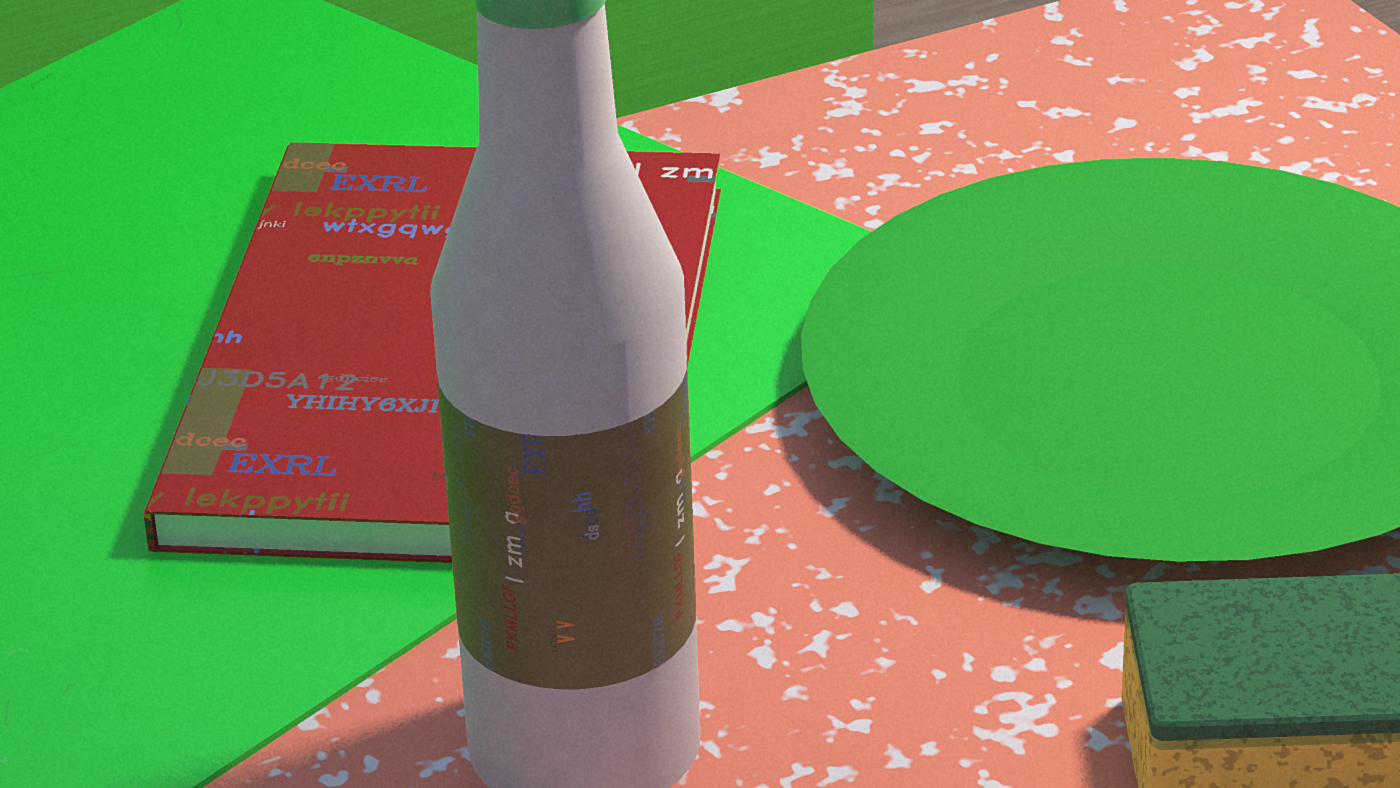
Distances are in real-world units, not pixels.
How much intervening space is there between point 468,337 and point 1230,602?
8.31 inches

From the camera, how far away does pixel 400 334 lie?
3.524ft

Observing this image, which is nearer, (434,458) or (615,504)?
(615,504)

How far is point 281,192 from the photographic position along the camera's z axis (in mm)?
1145

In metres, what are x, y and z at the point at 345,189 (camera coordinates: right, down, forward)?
(-0.111, -0.064, 1.145)

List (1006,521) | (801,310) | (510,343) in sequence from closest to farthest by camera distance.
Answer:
1. (510,343)
2. (1006,521)
3. (801,310)

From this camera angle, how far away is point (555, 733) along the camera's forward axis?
902mm

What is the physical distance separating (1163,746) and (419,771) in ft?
0.623

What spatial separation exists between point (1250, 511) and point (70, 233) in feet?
1.288

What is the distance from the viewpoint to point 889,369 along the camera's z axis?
1056 millimetres

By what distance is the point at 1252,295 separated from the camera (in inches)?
43.19

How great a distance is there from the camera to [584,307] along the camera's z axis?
32.98 inches

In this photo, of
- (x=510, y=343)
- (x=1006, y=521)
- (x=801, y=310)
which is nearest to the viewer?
(x=510, y=343)

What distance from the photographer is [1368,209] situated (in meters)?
1.115

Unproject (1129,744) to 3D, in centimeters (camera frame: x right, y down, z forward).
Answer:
(11.0, 8.9, 93.3)

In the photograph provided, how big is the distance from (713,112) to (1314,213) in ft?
0.688

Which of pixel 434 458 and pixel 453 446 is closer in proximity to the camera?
pixel 453 446

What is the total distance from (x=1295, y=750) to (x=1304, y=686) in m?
0.016

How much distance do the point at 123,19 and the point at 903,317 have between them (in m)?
0.509

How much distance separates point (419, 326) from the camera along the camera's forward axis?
1.078 meters

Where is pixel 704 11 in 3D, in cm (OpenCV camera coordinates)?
(0.2, -16.8, 160.3)

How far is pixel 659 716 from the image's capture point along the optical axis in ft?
2.981

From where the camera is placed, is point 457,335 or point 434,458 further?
point 434,458
